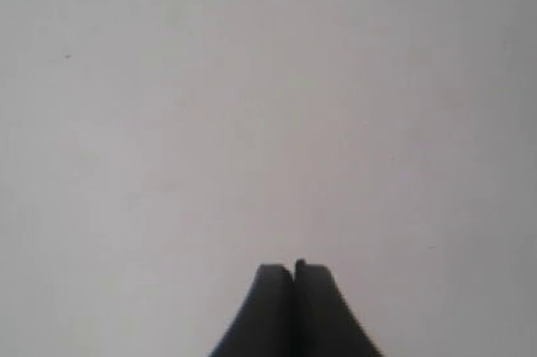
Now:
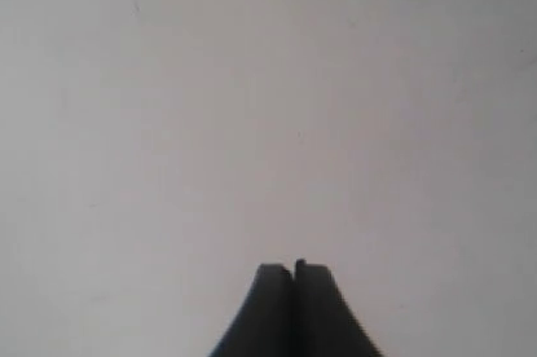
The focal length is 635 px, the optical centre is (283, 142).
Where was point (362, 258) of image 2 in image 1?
[397, 196]
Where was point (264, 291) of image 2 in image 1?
on the gripper
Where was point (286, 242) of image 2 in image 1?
[330, 169]
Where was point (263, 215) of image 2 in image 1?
[313, 141]
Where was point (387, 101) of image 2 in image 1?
[440, 57]
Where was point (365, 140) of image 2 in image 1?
[415, 88]
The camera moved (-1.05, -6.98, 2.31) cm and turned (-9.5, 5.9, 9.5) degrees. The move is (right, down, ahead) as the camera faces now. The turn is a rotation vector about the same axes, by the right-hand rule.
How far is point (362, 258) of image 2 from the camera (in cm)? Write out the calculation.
In image 1: (397, 196)
Lens distortion: small
Without the rotation = (397, 196) rotated by (9.5, -5.9, -9.5) degrees = (329, 77)
Shift in y = 77 − 258 = -181 px
Pixels from centre = 77 − 142 = -65 px
Depth = (focal length × move down − pixels from centre × move ahead) ÷ shift = (635 × (-6.98) − (-65) × 2.31) ÷ (-181) = (-4432.3 − (-150.15)) ÷ (-181) = -4282.15 ÷ (-181) = 23.7 cm
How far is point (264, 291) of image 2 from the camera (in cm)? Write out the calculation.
In image 1: it moves with the camera, so can't triangulate
Depth ≈ 10.4 cm
